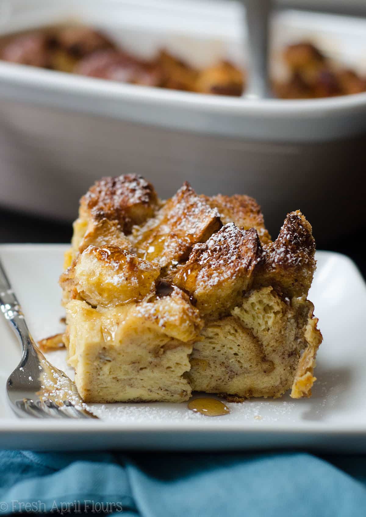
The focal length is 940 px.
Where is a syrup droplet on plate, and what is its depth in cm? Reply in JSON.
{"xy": [208, 407], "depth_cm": 29.3}
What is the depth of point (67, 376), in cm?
30.4
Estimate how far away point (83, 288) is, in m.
0.294
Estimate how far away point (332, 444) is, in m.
0.269
